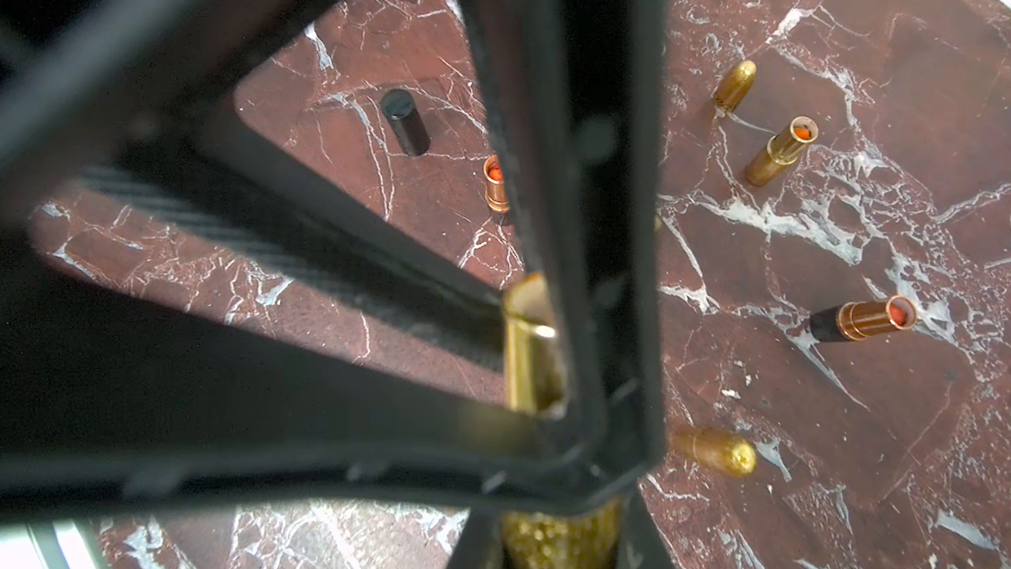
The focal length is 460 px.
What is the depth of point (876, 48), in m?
0.363
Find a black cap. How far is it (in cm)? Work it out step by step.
Position in the image: (396, 105)
Opposite edges: (390, 91), (422, 153)
Size in pixels = sqrt((422 - 390)^2 + (153 - 91)^2) = 70 px
Actual size: about 4.5 cm
Depth = focal length * actual size / size in pixels = 460 * 4.5 / 70 = 29.6 cm
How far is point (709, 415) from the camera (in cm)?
27.4
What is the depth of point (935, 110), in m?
0.348
